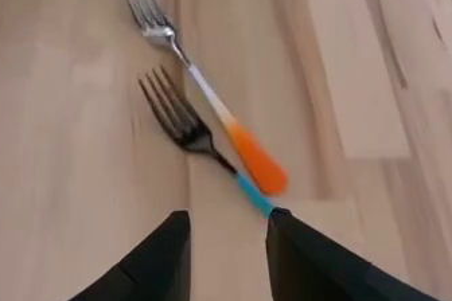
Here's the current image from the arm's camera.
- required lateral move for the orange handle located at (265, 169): right
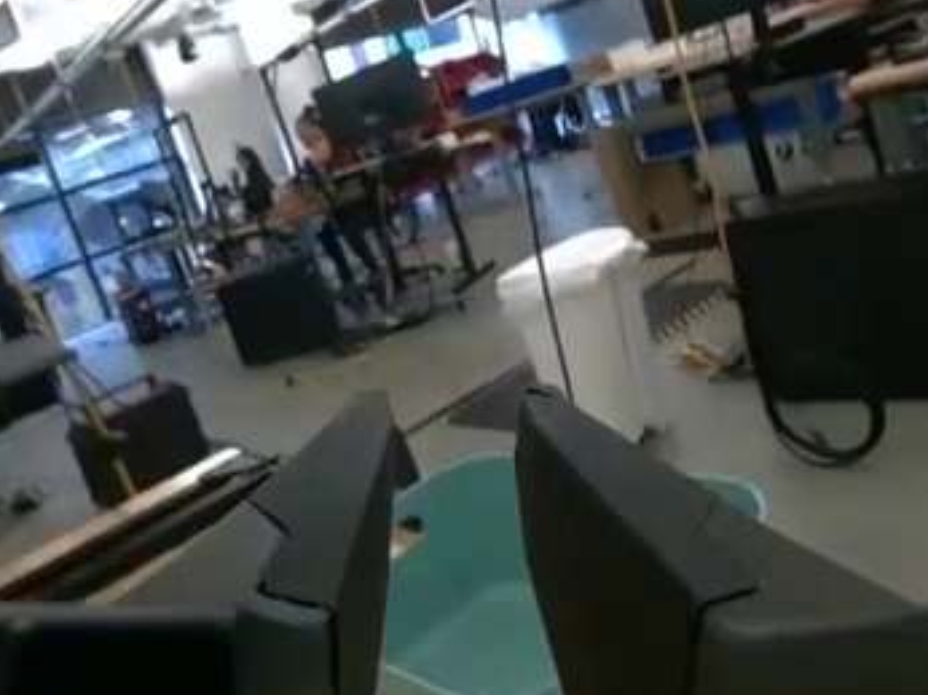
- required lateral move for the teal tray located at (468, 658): right
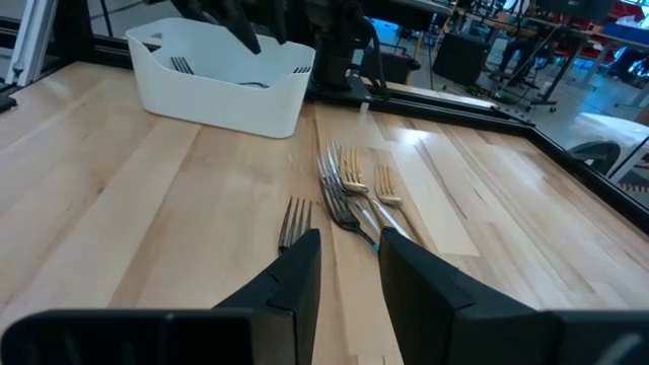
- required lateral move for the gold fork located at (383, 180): right
